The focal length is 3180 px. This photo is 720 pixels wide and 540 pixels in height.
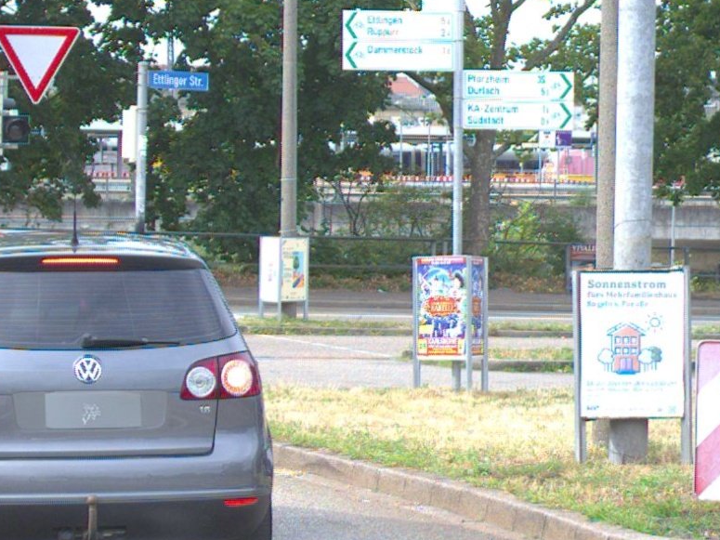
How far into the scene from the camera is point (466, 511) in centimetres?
1798

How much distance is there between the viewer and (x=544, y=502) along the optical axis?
17.1 meters

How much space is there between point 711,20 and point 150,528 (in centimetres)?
4765

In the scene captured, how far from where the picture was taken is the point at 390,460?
19748 mm

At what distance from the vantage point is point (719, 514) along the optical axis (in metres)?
15.4

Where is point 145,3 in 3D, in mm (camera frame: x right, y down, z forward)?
(-3662, -4535, 54643)

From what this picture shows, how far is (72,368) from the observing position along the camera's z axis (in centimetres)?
1371

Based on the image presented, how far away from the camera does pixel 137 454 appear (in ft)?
45.1

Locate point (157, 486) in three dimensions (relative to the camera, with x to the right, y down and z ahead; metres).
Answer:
(-0.87, 0.92, 13.69)

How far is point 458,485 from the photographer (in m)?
18.2

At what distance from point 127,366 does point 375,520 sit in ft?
13.3

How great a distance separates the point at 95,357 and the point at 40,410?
0.36m

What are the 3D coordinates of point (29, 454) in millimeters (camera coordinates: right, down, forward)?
(-1417, 785, 13688)

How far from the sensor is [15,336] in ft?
49.8

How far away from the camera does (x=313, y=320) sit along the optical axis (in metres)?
43.8

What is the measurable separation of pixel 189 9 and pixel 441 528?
39072 mm

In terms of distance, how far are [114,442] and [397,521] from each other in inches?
159

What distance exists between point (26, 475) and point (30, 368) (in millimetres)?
460
